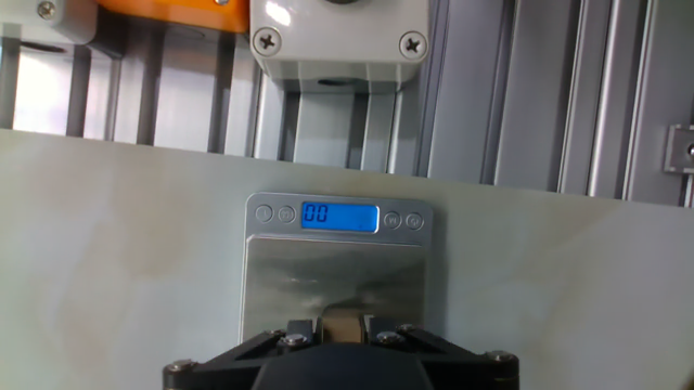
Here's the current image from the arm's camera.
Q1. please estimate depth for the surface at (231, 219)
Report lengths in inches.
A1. 10.9 inches.

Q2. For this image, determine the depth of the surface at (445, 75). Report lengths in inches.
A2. 11.1 inches.

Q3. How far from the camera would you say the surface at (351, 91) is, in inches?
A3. 10.6 inches.

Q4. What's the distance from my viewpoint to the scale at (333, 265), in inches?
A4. 10.5 inches.

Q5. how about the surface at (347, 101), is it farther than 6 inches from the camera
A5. Yes.

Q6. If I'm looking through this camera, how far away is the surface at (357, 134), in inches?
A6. 11.1 inches.

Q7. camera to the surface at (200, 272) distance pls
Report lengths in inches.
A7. 10.9 inches.

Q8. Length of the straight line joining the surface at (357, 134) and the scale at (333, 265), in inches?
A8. 3.0 inches.

